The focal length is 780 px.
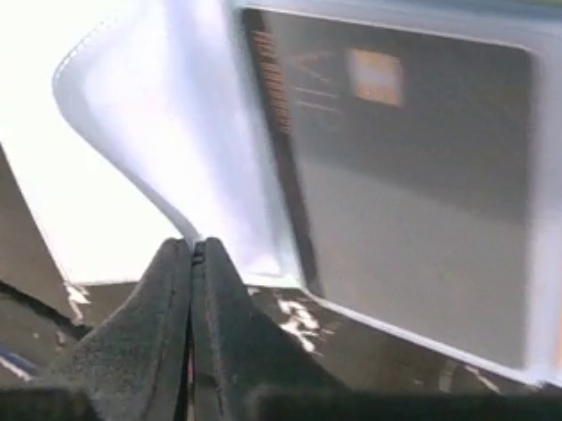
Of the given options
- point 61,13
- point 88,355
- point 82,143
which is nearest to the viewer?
point 88,355

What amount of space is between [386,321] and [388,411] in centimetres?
16.9

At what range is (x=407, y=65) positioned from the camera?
144 millimetres

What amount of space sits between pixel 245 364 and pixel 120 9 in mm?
107

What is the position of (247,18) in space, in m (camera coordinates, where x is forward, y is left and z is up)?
(0.154, 0.007, 0.039)

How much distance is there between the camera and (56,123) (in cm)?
19.7

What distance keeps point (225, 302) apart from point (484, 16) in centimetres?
6.6

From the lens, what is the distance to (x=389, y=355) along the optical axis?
226mm

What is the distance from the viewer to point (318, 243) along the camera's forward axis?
19.3cm

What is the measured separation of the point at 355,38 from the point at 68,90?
0.255ft

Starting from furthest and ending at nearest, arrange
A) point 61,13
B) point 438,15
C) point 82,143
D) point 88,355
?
point 82,143, point 61,13, point 438,15, point 88,355

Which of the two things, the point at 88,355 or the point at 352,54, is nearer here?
the point at 88,355

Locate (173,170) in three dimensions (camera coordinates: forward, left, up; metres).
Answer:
(0.199, 0.028, 0.011)

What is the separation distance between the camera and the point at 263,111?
172mm

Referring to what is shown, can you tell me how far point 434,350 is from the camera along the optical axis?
21.2cm

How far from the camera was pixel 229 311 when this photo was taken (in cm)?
10.1

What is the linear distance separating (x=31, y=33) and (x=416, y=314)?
0.378 ft

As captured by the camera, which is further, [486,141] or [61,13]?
[61,13]

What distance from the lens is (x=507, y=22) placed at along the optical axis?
0.129 m

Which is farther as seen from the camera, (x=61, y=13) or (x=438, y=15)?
(x=61, y=13)

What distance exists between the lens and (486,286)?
175mm

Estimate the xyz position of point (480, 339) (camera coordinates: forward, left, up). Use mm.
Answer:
(191, -46, -30)
